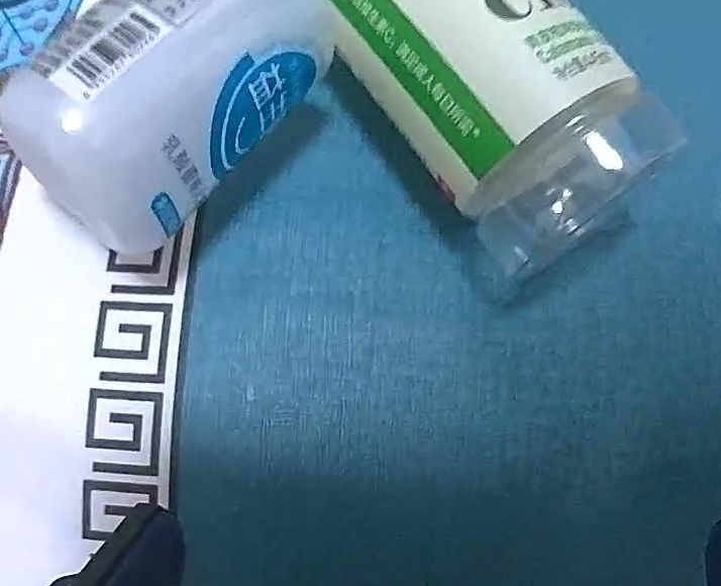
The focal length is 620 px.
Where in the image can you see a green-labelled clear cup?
(493, 58)

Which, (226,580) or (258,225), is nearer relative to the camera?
(226,580)

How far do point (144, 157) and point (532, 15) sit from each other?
0.316 feet

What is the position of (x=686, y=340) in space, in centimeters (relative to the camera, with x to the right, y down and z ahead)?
(10.6, 1.5, 18.4)

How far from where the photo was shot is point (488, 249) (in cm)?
17.7

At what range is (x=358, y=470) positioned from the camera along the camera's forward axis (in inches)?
6.36

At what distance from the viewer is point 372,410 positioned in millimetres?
167

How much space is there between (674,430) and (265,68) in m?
0.158

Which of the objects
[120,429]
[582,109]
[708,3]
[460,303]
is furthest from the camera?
[708,3]

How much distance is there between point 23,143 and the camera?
131 millimetres

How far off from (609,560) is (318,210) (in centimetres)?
13.4

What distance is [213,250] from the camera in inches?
6.93

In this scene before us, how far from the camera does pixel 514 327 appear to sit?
17.8 centimetres

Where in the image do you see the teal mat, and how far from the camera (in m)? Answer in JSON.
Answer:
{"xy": [452, 422], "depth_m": 0.168}

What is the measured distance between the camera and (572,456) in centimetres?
16.8

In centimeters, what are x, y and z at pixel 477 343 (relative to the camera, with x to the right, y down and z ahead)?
(3.3, 1.4, 17.6)

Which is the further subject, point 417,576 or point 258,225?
point 258,225

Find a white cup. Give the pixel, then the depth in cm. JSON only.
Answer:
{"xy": [160, 88], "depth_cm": 12.8}

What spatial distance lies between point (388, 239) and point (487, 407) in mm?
56

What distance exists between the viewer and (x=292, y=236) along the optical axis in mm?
180
